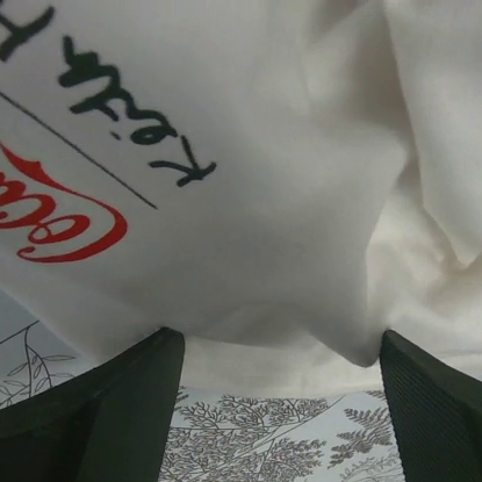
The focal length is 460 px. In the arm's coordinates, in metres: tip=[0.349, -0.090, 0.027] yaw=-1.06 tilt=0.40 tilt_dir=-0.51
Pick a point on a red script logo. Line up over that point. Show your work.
Red script logo: pixel (34, 221)
Where the gripper would land: (277, 338)
Error right in the picture ≈ -0.057 m
Error up in the picture ≈ 0.055 m
Picture right, in the arm's axes = (cos(yaw), sin(yaw)) = (cos(-1.06), sin(-1.06)) = (0.489, -0.872)
Picture up, in the arm's axes = (-sin(yaw), cos(yaw)) = (0.872, 0.489)
Move = error right × picture right + error up × picture up = -0.057 × (0.489, -0.872) + 0.055 × (0.872, 0.489) = (0.020, 0.077) m
Target = tip + move = (0.349, -0.090) + (0.020, 0.077) = (0.369, -0.013) m
Distance to move = √(0.020² + 0.077²) = 0.080 m
Lined up to begin with (within 0.02 m)? 0.080 ≥ 0.02, so no
